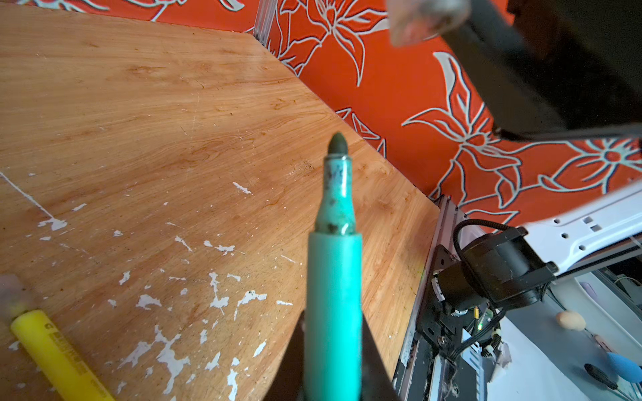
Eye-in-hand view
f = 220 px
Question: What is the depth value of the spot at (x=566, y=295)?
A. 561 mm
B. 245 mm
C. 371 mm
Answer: A. 561 mm

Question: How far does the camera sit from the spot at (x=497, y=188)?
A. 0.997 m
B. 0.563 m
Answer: B. 0.563 m

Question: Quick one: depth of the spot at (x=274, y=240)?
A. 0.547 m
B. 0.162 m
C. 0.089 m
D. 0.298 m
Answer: D. 0.298 m

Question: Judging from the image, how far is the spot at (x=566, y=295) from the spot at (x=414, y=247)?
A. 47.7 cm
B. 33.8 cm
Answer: A. 47.7 cm

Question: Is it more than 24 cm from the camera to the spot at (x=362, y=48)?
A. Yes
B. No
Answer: A. Yes

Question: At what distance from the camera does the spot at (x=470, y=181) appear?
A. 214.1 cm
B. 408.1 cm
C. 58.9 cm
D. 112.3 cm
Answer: C. 58.9 cm

